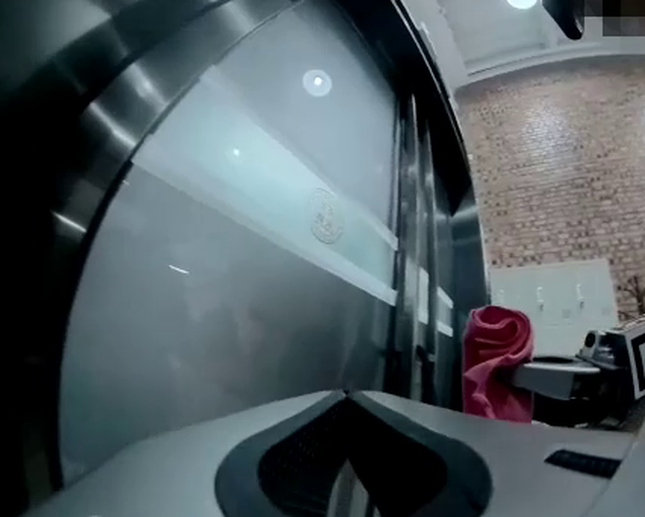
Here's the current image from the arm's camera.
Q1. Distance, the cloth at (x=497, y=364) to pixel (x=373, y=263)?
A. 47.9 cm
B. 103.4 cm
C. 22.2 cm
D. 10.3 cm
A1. A

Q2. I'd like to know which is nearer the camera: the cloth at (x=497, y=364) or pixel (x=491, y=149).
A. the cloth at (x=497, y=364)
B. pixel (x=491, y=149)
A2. A

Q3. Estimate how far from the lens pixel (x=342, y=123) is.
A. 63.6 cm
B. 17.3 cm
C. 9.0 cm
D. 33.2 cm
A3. A

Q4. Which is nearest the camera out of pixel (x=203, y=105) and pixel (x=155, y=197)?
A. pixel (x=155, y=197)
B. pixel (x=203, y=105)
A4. A

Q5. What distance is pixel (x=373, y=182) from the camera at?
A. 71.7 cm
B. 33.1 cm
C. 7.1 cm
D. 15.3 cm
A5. A

